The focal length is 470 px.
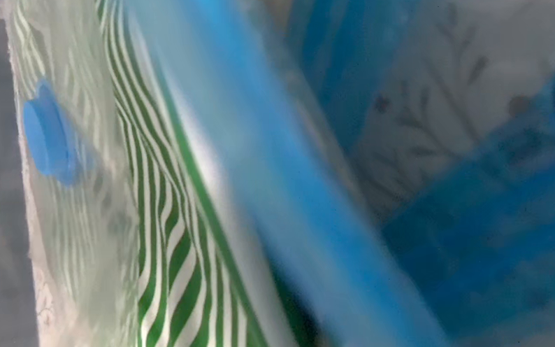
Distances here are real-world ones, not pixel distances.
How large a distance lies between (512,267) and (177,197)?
81 mm

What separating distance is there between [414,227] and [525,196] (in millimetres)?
23

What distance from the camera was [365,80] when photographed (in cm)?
10.6

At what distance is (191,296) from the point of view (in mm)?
119

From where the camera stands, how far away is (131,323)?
0.547 feet

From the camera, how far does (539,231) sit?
77 millimetres

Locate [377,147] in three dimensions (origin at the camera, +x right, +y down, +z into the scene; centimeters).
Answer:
(2.2, -0.5, 10.4)

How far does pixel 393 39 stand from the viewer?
99mm

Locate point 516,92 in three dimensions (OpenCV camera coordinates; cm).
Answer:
(3.9, -1.2, 7.9)

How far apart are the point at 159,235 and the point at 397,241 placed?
0.073 m

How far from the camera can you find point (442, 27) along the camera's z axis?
90mm

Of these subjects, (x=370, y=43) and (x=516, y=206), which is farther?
(x=370, y=43)

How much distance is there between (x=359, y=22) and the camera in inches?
4.19

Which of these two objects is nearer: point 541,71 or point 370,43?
point 541,71

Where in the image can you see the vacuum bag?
(263, 125)

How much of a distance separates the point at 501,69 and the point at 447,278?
0.037 m

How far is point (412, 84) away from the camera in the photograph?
0.096 metres
